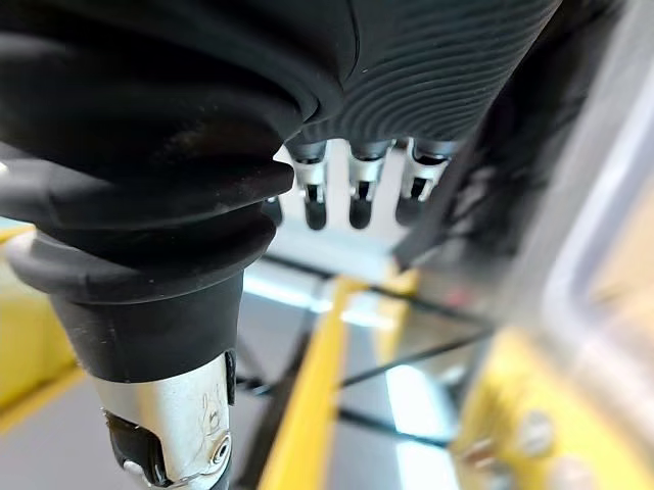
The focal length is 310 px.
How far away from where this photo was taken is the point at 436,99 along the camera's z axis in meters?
0.080

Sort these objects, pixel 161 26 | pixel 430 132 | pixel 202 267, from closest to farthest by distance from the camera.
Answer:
pixel 161 26 → pixel 202 267 → pixel 430 132

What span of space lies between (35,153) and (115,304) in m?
0.027

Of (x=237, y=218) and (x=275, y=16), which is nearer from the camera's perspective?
(x=275, y=16)

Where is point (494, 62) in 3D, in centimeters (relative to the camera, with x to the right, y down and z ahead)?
(3.9, -4.4, 6.9)

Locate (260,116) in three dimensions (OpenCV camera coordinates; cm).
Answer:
(-1.0, -2.5, 5.4)

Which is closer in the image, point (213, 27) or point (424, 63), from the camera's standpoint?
point (213, 27)

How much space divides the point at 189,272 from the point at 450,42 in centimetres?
6.8

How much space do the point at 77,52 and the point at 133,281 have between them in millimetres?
33

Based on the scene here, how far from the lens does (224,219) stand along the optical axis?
0.062m

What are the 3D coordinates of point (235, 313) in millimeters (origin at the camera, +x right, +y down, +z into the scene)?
(-22, 14, 81)

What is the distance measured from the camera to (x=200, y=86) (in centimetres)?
4.3

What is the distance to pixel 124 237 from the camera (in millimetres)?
52

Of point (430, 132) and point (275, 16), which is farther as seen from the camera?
point (430, 132)

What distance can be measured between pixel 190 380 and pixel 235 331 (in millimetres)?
16

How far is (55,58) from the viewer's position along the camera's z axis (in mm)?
35

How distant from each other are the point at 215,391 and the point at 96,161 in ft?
0.208

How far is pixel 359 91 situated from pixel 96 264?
0.067 meters

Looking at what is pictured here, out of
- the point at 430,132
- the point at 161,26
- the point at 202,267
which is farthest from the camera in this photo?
the point at 430,132

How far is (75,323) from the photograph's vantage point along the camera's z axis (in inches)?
2.37

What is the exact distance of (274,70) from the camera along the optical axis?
5.0 centimetres

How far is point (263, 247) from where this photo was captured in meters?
0.070

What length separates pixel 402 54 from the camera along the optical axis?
6.3 cm
